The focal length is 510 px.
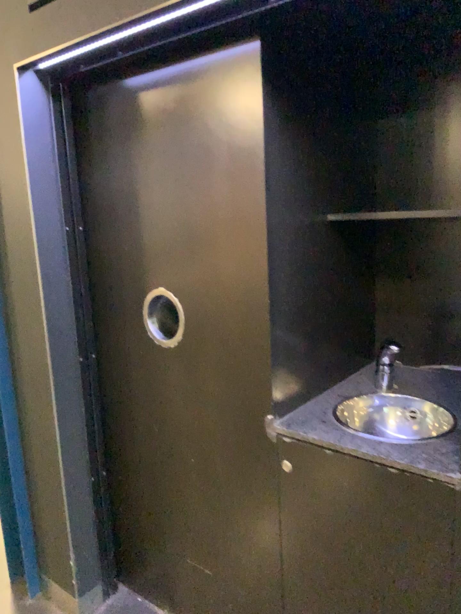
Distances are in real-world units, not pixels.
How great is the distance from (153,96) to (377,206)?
0.82m

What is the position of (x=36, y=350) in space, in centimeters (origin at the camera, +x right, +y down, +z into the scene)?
(-66, 17, 174)

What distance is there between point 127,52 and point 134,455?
4.23 ft

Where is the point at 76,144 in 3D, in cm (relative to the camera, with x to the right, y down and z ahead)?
(-51, -52, 172)

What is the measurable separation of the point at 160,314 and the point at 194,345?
200 mm

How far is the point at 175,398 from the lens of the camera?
1633 millimetres

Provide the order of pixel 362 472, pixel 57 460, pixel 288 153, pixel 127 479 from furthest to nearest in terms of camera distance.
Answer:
pixel 127 479 → pixel 57 460 → pixel 288 153 → pixel 362 472

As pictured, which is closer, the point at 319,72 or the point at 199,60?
the point at 199,60

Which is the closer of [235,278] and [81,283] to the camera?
[235,278]

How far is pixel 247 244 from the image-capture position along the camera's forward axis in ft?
4.43

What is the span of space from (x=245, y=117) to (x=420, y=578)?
1.18 meters

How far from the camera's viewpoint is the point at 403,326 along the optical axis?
181 cm

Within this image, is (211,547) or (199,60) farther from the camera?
(211,547)

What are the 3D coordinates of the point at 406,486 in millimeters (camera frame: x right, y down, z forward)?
(404, 429, 1178)

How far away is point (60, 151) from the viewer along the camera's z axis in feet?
5.29

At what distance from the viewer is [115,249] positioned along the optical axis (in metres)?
1.70

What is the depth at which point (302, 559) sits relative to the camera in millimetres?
1406

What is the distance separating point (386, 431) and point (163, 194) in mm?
947

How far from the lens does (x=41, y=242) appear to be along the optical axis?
1.63 m

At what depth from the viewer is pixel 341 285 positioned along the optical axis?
164 centimetres

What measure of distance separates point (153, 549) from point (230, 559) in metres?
0.37

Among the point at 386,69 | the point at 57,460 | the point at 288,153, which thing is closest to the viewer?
the point at 288,153

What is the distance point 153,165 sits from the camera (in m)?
1.52
